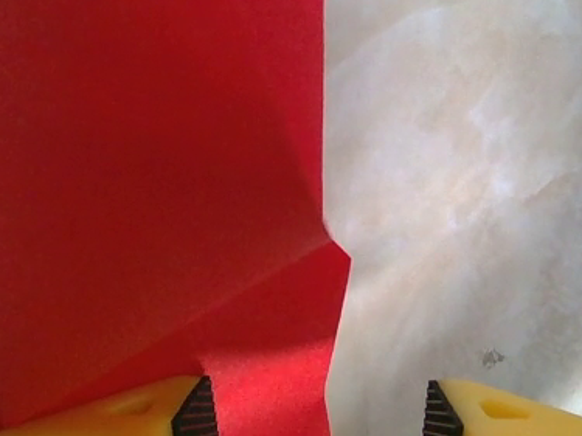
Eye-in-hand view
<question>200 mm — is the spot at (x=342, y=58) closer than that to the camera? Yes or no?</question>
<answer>yes</answer>
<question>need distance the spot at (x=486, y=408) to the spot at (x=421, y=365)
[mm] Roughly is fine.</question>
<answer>58 mm</answer>
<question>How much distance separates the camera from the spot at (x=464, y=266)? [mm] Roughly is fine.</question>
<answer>136 mm</answer>
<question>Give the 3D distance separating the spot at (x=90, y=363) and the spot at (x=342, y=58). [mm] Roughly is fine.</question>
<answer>55 mm</answer>
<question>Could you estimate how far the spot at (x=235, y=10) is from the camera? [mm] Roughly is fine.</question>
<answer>76 mm</answer>
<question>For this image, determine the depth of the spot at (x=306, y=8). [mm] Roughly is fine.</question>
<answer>83 mm</answer>
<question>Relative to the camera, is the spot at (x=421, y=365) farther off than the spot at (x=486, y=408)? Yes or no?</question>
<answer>yes</answer>
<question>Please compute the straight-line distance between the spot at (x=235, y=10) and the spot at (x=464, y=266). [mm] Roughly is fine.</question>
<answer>84 mm</answer>
